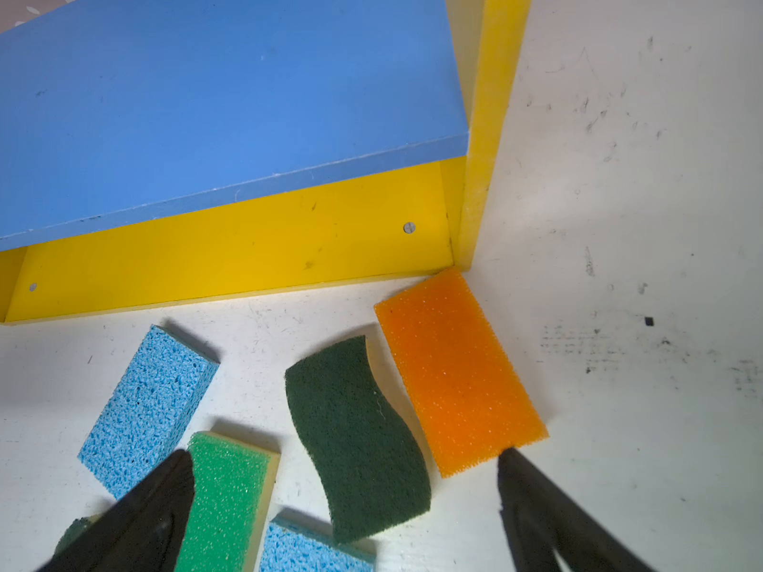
If the arm must approach the orange sponge near x=466, y=392 from the side without crossing over the light blue sponge near x=148, y=412 in the image, should it come from the right or left?
A) left B) right
B
If a scanner moves across this frame right to left, which of the orange sponge near x=466, y=392 or the light blue sponge near x=148, y=412 gets scanned earlier?
A) the orange sponge B) the light blue sponge
A
Which side of centre, left or right, is the only one the part of the blue board near x=126, y=112 is present in?
A) left B) right
A
